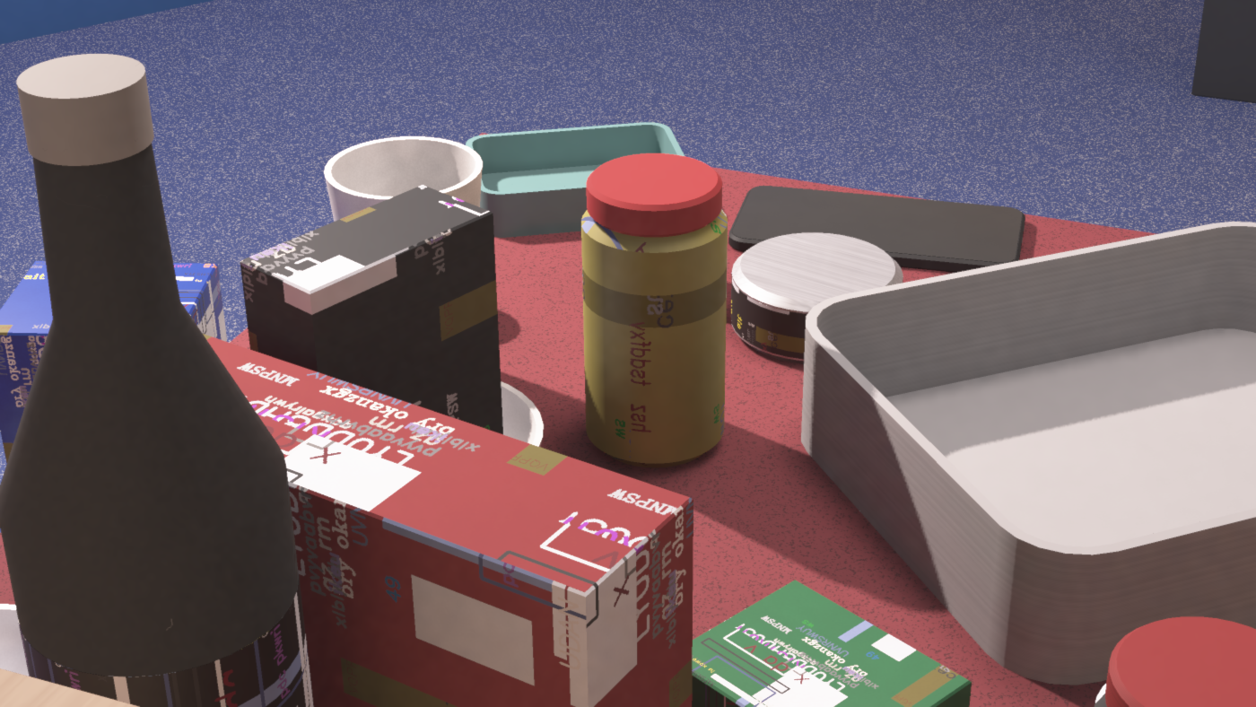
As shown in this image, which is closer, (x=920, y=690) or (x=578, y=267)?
(x=920, y=690)

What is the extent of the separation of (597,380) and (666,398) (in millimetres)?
32

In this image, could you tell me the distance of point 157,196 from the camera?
483 mm

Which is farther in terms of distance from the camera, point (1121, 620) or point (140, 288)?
point (1121, 620)

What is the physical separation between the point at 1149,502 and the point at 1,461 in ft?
6.331

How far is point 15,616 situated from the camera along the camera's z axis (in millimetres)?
748

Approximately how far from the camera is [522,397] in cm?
86.6

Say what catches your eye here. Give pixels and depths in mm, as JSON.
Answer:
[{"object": "can", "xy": [798, 284], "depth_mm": 956}, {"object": "bottle", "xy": [138, 440], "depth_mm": 489}]

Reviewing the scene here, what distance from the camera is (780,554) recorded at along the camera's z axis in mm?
816

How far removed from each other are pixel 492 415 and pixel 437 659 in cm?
17.2

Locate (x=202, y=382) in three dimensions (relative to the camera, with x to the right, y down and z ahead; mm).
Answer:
(-109, 7, 500)

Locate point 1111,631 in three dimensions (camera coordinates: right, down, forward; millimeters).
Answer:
(180, 104, 730)

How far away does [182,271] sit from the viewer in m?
0.789

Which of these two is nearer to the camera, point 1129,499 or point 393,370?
point 393,370

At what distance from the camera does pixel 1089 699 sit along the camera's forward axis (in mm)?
731

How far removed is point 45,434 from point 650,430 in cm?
39.8

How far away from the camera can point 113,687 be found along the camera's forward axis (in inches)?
20.10

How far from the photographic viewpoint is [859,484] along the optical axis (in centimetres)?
83.9
